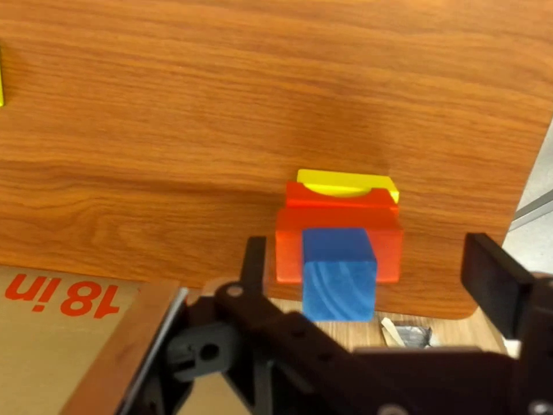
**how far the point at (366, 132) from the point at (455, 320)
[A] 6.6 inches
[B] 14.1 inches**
A

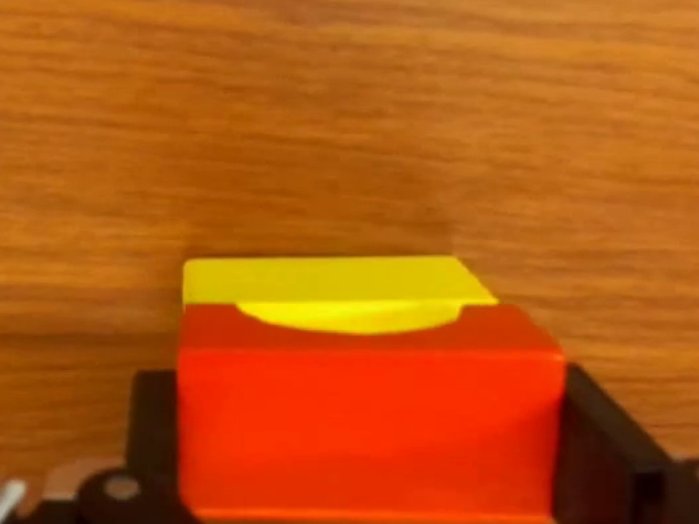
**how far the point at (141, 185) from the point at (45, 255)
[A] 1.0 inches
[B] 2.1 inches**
A

